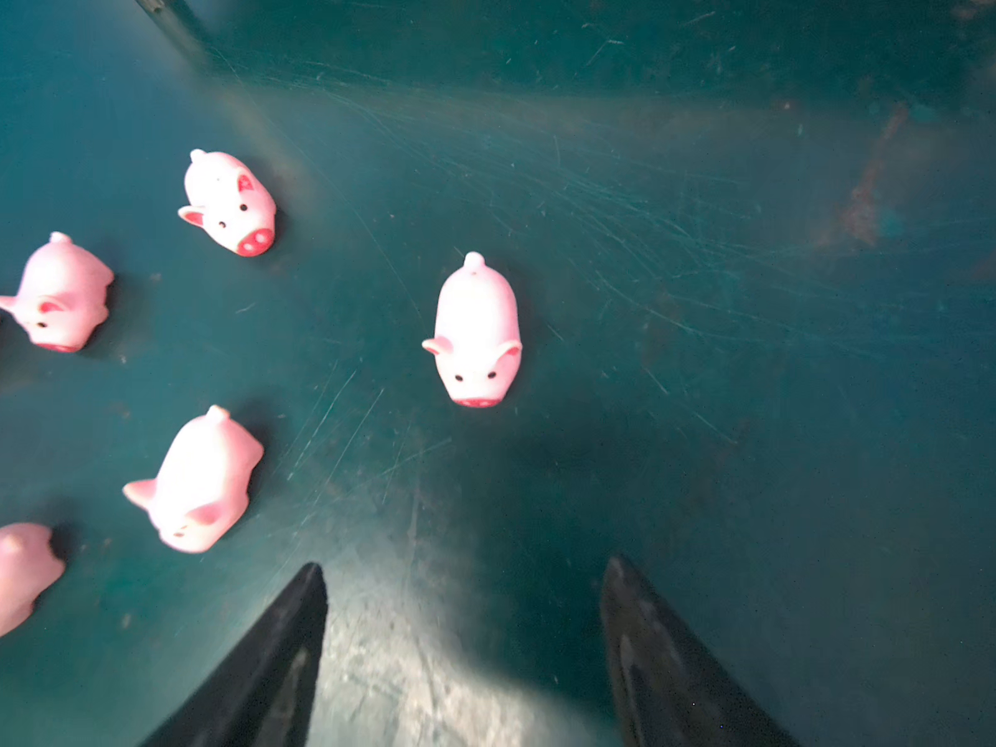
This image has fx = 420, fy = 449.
Going by the hand-eye camera, the hand must shift toward the pink toy pig at (474, 343) up.
With respect to the gripper tips, the lateral displacement of the pink toy pig at (474, 343) is 0.3 inches right.
Along the gripper's pointing direction, the pink toy pig at (474, 343) lies ahead of the fingertips by 2.5 inches.
